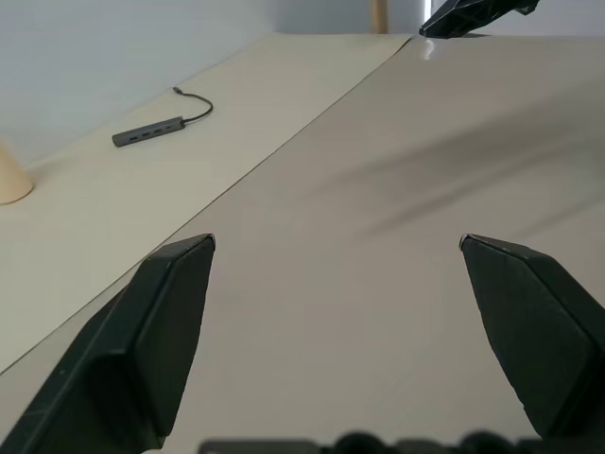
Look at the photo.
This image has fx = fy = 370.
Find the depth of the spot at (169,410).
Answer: That's 0.071 m.
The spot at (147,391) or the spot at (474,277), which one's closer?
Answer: the spot at (147,391)
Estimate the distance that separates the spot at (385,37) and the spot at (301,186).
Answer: 0.531 m or so.
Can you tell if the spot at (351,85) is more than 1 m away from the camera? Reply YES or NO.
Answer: NO
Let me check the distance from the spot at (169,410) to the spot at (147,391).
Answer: Around 0.011 m, point to point.
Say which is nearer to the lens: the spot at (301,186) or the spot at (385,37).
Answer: That would be the spot at (301,186).
